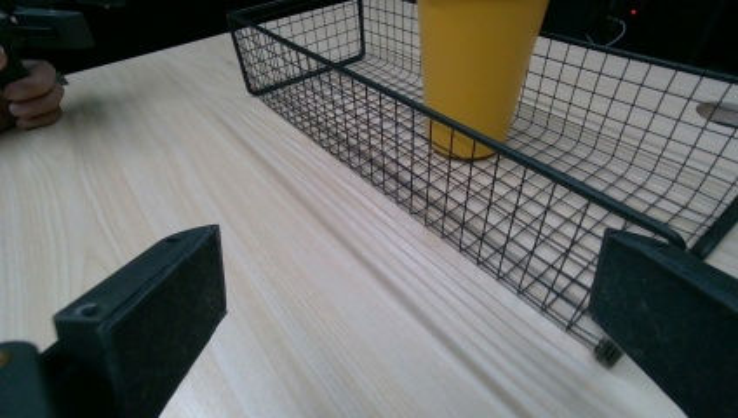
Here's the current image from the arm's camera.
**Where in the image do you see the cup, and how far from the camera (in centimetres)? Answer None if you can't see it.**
(477, 70), 22 cm

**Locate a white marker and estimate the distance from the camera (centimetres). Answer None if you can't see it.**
None

